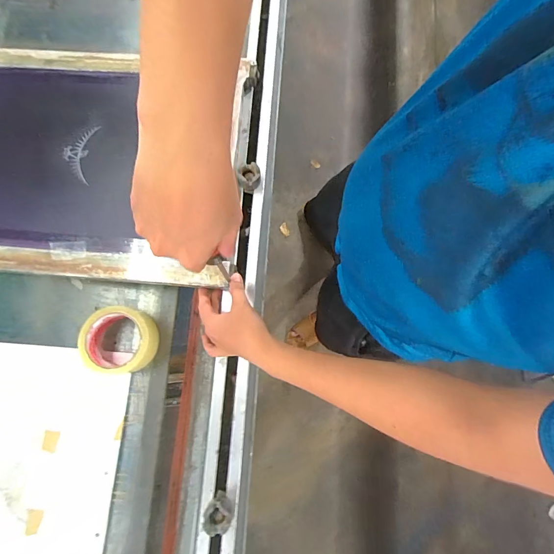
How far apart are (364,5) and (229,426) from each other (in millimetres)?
1836

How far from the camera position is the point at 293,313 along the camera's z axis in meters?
1.306

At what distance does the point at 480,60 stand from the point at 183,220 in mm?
216

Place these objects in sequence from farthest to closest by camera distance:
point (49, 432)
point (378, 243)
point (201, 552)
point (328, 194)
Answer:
1. point (328, 194)
2. point (49, 432)
3. point (201, 552)
4. point (378, 243)

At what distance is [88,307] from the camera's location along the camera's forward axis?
1.789 feet

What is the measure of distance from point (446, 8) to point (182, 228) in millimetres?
1930

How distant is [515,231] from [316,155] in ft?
4.094

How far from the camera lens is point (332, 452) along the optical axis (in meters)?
1.242

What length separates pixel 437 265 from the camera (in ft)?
0.844

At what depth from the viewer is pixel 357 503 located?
1.217 metres

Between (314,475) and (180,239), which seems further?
(314,475)

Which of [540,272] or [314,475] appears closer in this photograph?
[540,272]

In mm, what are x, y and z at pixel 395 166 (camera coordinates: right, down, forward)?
(99, -92, 285)

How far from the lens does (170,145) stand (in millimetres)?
210

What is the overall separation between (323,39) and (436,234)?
67.97 inches

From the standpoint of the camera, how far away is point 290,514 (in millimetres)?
1174

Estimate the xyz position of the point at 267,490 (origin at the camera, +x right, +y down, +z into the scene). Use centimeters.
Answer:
(-3.1, 74.0, 118.1)

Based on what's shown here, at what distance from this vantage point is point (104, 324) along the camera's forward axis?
1.713ft

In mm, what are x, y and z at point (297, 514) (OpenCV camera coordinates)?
(70, 820, 1174)

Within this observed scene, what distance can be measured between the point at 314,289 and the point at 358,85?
32.17 inches

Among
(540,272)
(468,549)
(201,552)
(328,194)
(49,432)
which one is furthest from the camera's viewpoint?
(468,549)

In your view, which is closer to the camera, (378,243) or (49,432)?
(378,243)

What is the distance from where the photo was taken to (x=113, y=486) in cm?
49.2
